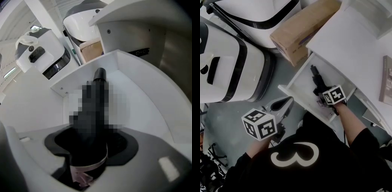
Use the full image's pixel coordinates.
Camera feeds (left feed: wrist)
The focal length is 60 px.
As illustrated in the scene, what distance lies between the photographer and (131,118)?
5.40 inches

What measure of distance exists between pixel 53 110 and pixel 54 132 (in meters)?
0.141

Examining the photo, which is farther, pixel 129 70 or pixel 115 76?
pixel 115 76

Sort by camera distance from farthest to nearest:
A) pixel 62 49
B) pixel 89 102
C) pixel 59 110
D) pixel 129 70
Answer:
pixel 62 49 > pixel 59 110 > pixel 129 70 > pixel 89 102

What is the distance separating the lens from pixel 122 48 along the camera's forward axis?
0.188 meters

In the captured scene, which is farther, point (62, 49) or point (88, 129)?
point (62, 49)

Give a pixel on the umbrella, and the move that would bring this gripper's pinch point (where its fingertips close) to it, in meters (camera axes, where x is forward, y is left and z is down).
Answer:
(99,74), offset (0.032, -0.026, -0.106)

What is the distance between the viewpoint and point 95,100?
0.105m

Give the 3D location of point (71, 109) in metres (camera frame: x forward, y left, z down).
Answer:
(0.201, 0.092, 0.053)

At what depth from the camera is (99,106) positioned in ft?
0.335

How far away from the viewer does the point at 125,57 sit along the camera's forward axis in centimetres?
14.7

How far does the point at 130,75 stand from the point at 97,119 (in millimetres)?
179

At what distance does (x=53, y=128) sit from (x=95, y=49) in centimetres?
36.2

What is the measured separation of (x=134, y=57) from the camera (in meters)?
0.118

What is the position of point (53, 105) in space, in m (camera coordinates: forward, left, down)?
(0.172, 0.154, 0.036)

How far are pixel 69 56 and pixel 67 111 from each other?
0.604m

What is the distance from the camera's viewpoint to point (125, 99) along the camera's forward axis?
0.170 meters

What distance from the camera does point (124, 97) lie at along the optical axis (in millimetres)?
172
